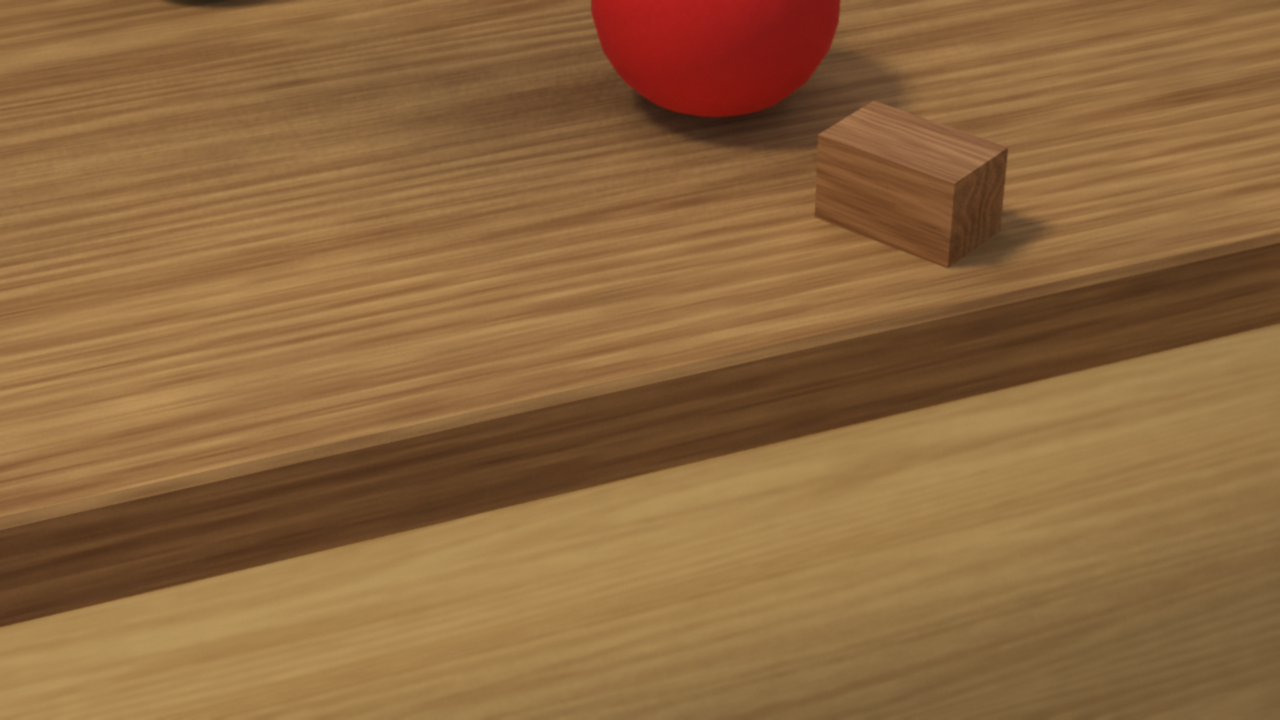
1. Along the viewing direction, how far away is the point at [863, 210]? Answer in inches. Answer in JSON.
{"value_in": 23.9}
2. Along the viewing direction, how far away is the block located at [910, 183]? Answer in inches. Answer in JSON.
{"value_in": 23.3}
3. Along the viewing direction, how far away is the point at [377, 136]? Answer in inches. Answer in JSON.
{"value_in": 26.0}
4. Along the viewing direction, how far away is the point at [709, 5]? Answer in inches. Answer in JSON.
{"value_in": 24.6}
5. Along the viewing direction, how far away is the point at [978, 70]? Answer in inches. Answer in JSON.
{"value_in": 27.3}
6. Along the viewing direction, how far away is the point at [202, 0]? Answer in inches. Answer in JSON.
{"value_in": 29.0}
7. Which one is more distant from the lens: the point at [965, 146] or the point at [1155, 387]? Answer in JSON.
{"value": "point at [1155, 387]"}
